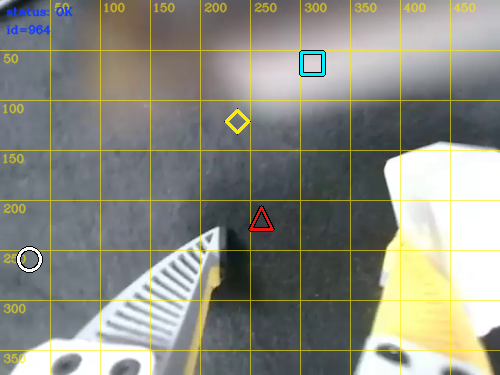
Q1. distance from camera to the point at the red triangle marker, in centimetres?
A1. 12.4

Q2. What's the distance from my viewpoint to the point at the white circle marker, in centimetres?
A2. 12.3

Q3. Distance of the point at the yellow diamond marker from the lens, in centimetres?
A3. 12.3

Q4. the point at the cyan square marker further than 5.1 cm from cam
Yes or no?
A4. Yes

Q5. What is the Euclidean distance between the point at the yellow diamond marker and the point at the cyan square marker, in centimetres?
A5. 3.2

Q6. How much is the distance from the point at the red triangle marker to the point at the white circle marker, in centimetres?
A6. 8.2

